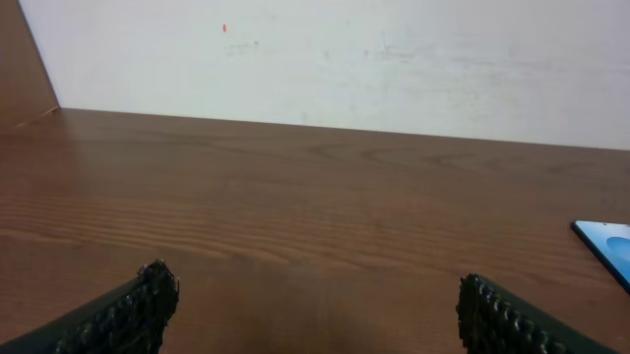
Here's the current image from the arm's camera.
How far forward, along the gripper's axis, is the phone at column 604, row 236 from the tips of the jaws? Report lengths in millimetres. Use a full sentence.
Moving straight along its axis, the tool tip reaches the level of the phone at column 604, row 236 after 231 millimetres.
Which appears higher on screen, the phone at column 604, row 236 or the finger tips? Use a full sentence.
In the photo, the phone at column 604, row 236 appears higher than the finger tips.
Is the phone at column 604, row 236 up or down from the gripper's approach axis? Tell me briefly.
You'd move down.
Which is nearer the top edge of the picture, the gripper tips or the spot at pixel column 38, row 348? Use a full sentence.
The gripper tips are closer to the top edge than the spot at pixel column 38, row 348.
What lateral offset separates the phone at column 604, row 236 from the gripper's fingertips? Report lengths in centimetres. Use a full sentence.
Compared with the fingertips, the phone at column 604, row 236 sits off to the side by 33.4 centimetres right.
